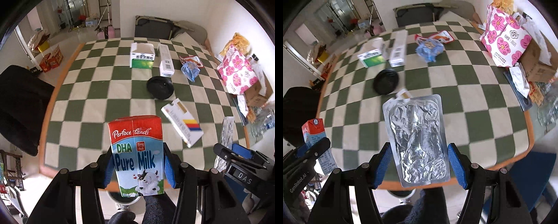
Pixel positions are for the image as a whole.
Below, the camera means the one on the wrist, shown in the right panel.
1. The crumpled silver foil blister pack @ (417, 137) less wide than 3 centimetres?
no
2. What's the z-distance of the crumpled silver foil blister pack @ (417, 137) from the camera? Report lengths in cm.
11.2 centimetres
